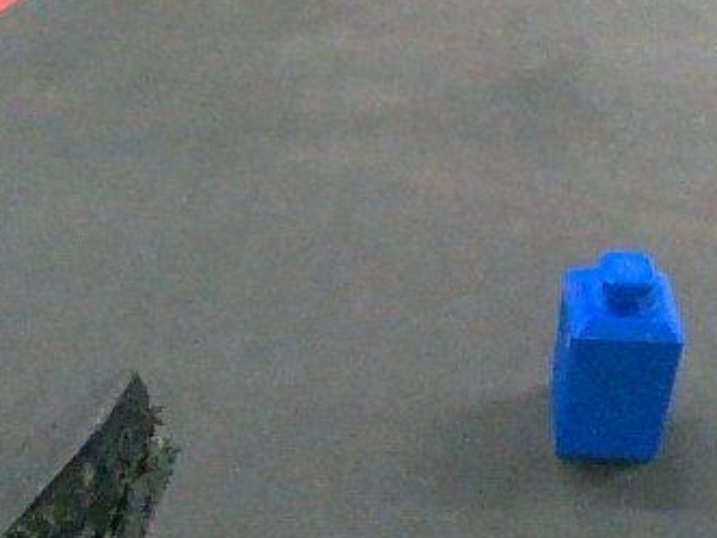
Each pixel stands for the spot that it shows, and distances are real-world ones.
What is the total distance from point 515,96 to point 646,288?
0.40 m

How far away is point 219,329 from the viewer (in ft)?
1.54

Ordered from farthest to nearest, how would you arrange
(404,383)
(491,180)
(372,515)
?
(491,180) > (404,383) > (372,515)

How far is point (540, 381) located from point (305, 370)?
0.379 feet

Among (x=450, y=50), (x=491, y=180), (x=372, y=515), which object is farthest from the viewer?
(x=450, y=50)

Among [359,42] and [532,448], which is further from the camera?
[359,42]

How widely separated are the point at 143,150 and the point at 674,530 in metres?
0.45

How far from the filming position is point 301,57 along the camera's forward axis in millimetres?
791

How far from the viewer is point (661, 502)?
0.36 m

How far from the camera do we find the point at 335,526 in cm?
36.3

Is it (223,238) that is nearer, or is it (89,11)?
(223,238)

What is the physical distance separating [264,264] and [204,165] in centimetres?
13.7

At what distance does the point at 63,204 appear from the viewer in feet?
1.91

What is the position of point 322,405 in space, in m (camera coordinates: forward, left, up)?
(0.418, 0.016, -0.063)

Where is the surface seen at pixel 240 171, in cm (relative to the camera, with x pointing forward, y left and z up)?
(61.2, 8.0, 6.8)

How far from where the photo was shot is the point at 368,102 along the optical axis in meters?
0.70

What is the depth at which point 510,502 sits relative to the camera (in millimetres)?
366

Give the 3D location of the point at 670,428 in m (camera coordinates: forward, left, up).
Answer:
(0.393, -0.143, -0.074)

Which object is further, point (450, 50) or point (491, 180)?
point (450, 50)

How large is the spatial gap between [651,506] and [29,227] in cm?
39.9

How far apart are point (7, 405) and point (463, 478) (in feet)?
0.70

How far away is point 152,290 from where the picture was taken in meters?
0.50

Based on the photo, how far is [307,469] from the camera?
15.27 inches
